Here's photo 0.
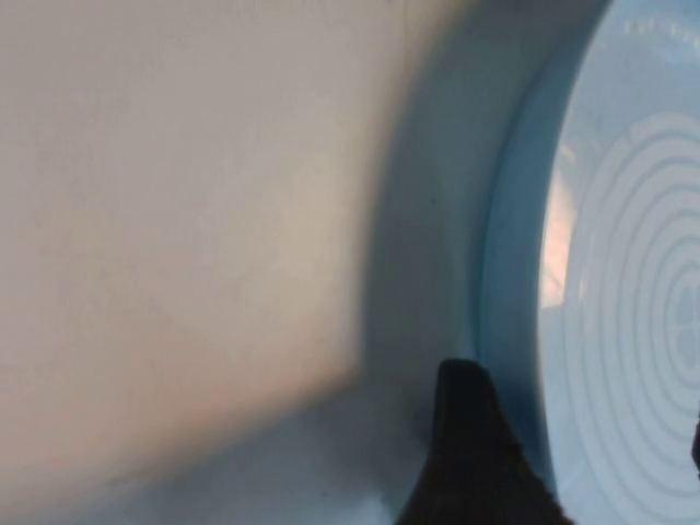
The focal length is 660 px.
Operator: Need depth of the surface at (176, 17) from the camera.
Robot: 10.4 cm
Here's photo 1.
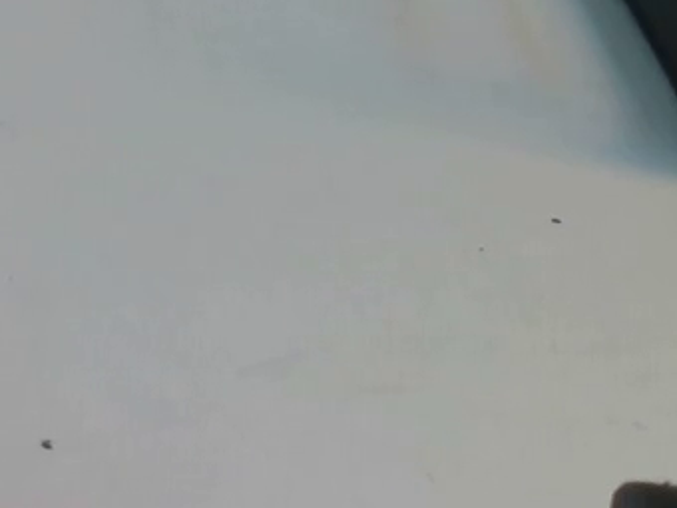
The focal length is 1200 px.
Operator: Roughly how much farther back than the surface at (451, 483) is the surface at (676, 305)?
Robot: 5.9 cm
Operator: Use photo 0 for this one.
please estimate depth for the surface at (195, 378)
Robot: 10.1 cm
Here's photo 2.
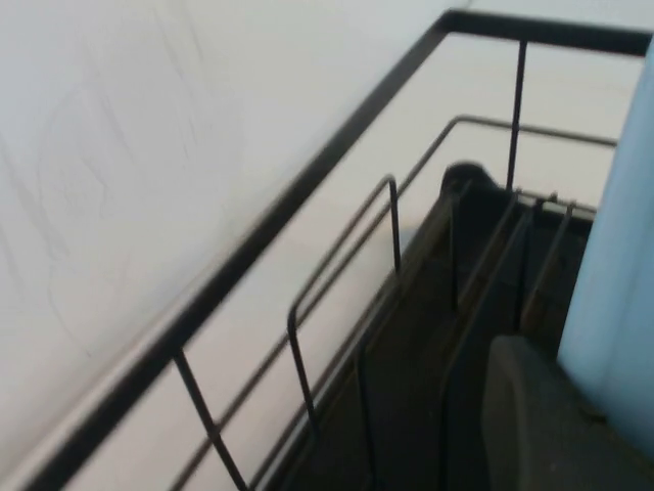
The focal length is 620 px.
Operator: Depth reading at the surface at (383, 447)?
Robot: 25.6 cm
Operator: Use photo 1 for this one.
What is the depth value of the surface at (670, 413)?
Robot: 31.9 cm
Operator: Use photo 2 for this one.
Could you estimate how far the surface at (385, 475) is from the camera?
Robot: 24.8 cm
